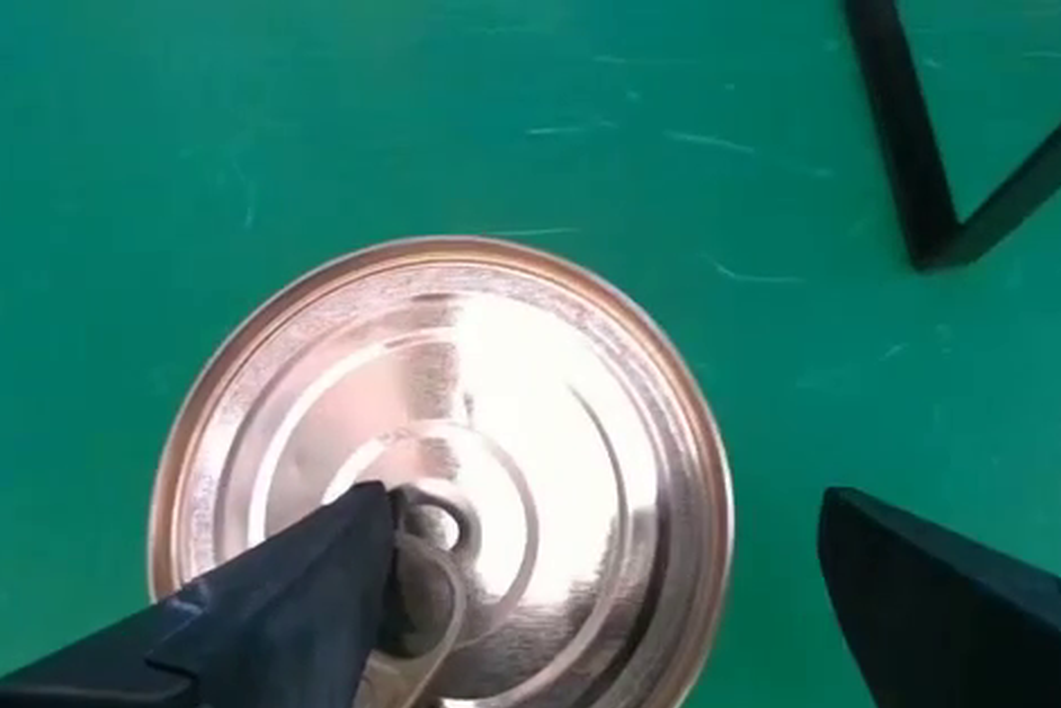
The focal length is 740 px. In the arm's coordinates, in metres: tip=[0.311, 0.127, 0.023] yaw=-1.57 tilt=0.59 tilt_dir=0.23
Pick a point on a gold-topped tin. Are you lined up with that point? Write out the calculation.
Gold-topped tin: pixel (442, 508)
Where the gripper would land: (621, 531)
Error right in the picture ≈ -0.026 m
Error up in the picture ≈ 0.003 m
Picture right, in the arm's axes = (cos(yaw), sin(yaw)) = (cos(-1.57), sin(-1.57)) = (0.001, -1.000)
Picture up, in the arm's axes = (-sin(yaw), cos(yaw)) = (1.000, 0.001)
Move = error right × picture right + error up × picture up = -0.026 × (0.001, -1.000) + 0.003 × (1.000, 0.001) = (0.003, 0.026) m
New position = tip + move = (0.311, 0.127) + (0.003, 0.026) = (0.314, 0.153) m
Length of the move = √(0.003² + 0.026²) = 0.026 m
Lined up (within 0.02 m)? 0.026 ≥ 0.02, so no
